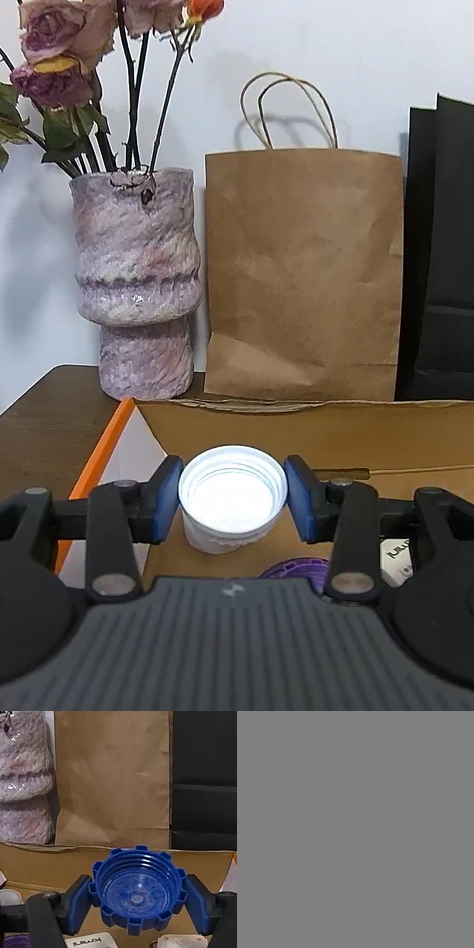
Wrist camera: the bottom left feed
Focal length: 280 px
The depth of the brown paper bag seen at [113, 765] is forty-one centimetres.
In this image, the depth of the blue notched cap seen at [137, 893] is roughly fourteen centimetres.
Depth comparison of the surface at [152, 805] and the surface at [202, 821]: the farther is the surface at [152, 805].
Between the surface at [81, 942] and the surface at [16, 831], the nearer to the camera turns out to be the surface at [81, 942].
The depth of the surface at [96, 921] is thirty centimetres.
